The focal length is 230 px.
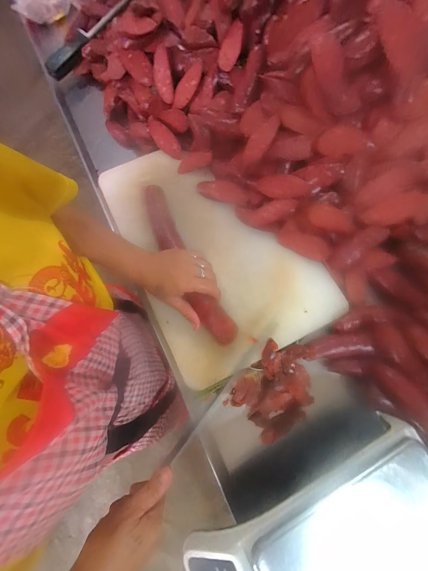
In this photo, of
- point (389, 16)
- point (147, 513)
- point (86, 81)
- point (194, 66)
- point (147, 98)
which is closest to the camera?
point (147, 513)

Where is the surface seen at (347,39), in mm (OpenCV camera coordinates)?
(191, -349, 335)

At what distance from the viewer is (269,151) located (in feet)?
1.303

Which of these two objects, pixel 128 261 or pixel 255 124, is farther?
pixel 255 124

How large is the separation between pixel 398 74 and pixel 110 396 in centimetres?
53.4

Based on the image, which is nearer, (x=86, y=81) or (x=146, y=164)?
(x=146, y=164)

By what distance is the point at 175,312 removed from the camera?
15.16 inches

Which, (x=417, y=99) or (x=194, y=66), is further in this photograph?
(x=194, y=66)

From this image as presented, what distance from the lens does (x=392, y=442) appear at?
272 mm

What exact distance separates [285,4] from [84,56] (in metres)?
0.441

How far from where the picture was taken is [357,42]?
12.82 inches

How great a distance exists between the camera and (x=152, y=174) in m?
0.462

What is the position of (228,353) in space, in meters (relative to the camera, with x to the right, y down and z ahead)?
(0.024, 0.109, 0.370)

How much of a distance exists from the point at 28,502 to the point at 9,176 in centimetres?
25.9

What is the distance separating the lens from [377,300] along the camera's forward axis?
40.4cm

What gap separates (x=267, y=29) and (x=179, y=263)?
0.415m

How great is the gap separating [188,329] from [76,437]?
0.215 metres

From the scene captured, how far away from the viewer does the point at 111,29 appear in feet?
1.831

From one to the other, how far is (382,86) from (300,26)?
164 mm

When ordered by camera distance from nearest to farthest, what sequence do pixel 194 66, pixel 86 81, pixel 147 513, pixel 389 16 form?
1. pixel 147 513
2. pixel 389 16
3. pixel 194 66
4. pixel 86 81

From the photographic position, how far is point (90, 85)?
541mm

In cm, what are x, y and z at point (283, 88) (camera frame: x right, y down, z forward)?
(11.2, -31.4, 37.6)

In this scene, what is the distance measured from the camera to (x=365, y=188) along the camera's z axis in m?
0.377
